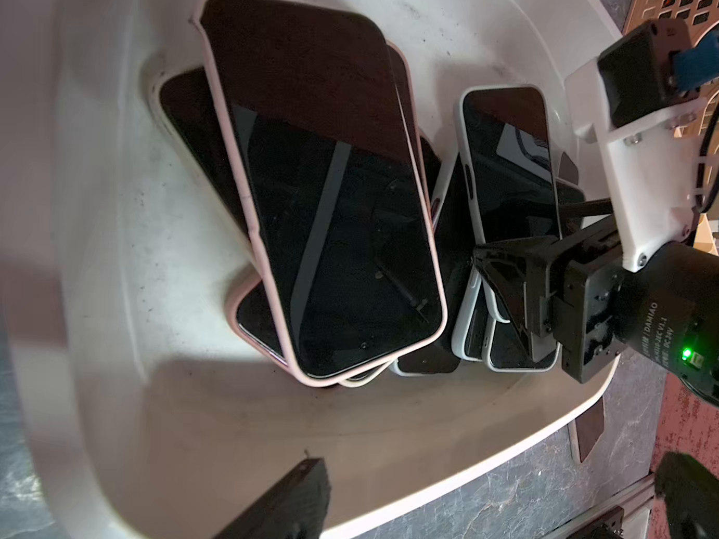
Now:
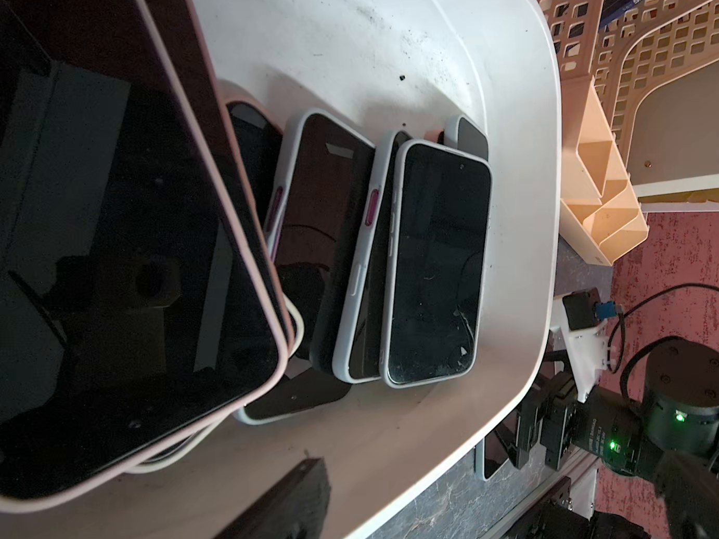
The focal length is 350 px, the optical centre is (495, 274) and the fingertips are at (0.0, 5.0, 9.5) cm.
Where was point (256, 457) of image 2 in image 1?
[394, 405]
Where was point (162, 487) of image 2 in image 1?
[338, 409]
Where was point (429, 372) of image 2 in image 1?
[520, 363]
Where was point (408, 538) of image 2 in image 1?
[481, 516]
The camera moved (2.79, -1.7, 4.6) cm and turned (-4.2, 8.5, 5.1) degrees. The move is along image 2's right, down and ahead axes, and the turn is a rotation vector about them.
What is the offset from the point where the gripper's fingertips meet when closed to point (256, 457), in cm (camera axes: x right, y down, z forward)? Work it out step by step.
Match in image 1: (394, 405)
Lens distortion: small
With the camera's turn undone = (394, 405) rotated by (4.2, -8.5, -5.1) degrees = (350, 393)
Disparity in x = 350 - 256 = 94 px
Pixels from centre = 350 - 495 = -145 px
Depth = (focal length × move right - pixels from centre × move ahead) / disparity = (350 × 2.79 - (-145) × 4.6) / 94 = (976.5 - (-667)) / 94 = 1643.5 / 94 = 17.5 cm
Right of the camera ≈ -12.0 cm
Down from the camera ≈ 8.6 cm
Offset = (right, down, depth) - fingertips = (-12.0, 8.6, 17.5) - (0.0, 5.0, 9.5) = (-12.0, 3.6, 8.0) cm
Between the fingers? no
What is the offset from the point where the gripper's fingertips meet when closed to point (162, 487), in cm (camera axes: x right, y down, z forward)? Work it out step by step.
Match in image 1: (338, 409)
Lens distortion: small
With the camera's turn undone = (338, 409) rotated by (4.2, -8.5, -5.1) degrees = (289, 406)
Disparity in x = 289 - 162 = 127 px
Pixels from centre = 289 - 495 = -206 px
Depth = (focal length × move right - pixels from centre × move ahead) / disparity = (350 × 2.79 - (-206) × 4.6) / 127 = (976.5 - (-947.6)) / 127 = 1924.1 / 127 = 15.2 cm
Right of the camera ≈ -14.6 cm
Down from the camera ≈ 8.8 cm
Offset = (right, down, depth) - fingertips = (-14.6, 8.8, 15.2) - (0.0, 5.0, 9.5) = (-14.6, 3.8, 5.7) cm
Between the fingers? no
